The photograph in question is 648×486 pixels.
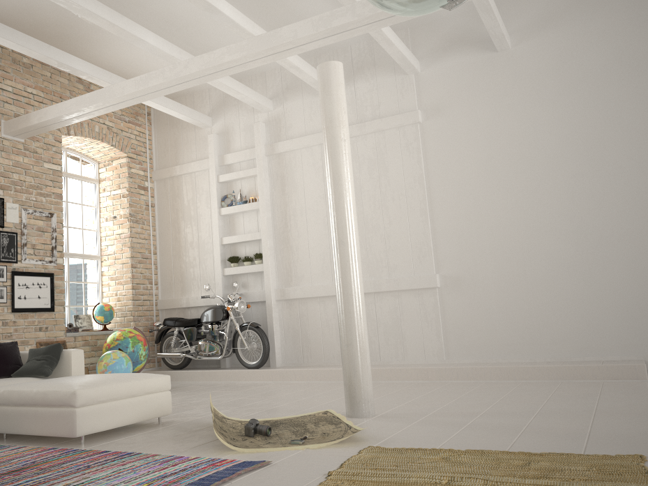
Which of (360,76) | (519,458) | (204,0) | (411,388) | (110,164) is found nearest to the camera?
(519,458)

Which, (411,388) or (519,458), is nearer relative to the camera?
(519,458)

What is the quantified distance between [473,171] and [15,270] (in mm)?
6090

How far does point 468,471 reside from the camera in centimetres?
336

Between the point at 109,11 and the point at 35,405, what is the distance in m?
4.16

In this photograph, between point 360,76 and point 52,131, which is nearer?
point 52,131

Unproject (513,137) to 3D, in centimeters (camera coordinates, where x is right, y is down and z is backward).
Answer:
(234, -133, -828)

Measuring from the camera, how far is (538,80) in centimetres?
821

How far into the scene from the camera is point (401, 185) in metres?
8.78

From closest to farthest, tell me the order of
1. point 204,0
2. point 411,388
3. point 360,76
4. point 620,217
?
point 204,0
point 411,388
point 620,217
point 360,76

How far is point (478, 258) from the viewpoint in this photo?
8.32 metres

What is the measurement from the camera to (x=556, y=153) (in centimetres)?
807

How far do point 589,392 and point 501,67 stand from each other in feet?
13.8

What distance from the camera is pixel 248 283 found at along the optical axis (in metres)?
9.62

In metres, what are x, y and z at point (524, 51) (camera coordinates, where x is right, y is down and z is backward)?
(2.49, -2.42, -8.31)

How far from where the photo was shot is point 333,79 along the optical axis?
18.4ft

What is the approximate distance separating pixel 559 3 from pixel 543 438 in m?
6.00

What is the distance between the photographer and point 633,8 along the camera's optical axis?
787cm

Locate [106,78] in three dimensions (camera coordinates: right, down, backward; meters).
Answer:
(-2.86, -2.18, -7.85)

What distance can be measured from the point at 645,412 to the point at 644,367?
215 centimetres

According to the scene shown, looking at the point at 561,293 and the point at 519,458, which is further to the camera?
the point at 561,293

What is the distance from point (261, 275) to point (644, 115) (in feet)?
17.3

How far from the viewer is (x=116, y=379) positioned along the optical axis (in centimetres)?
485
